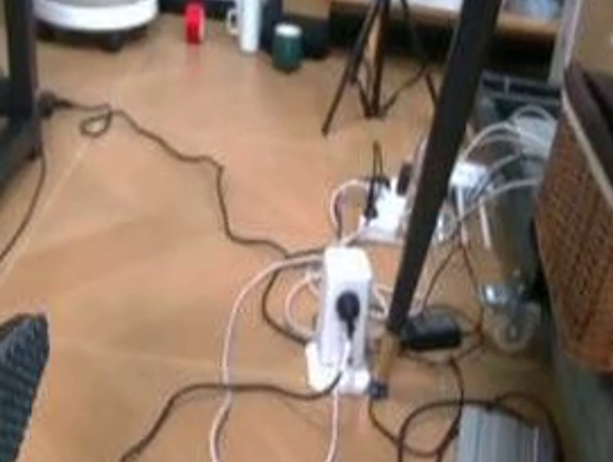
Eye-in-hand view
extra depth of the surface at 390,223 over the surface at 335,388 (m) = 0.40
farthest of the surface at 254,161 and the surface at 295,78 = surface at 295,78
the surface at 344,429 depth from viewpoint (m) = 1.09
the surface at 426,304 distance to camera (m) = 1.36
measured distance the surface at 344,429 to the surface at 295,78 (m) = 1.27
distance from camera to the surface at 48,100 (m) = 1.83
